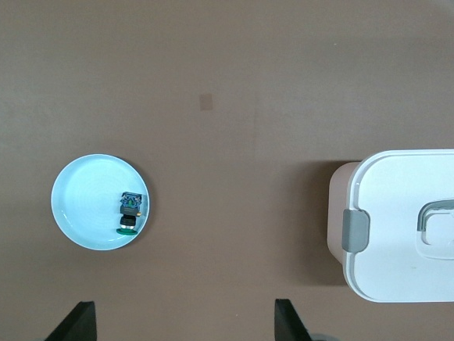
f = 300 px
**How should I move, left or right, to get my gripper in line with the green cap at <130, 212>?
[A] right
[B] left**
B

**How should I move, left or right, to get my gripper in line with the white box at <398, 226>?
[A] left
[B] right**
B

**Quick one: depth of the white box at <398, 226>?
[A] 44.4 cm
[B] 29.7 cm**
A

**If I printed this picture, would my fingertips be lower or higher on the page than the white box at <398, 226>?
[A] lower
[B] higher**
A

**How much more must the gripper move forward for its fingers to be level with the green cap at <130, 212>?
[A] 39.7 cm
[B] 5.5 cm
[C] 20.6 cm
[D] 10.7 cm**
A

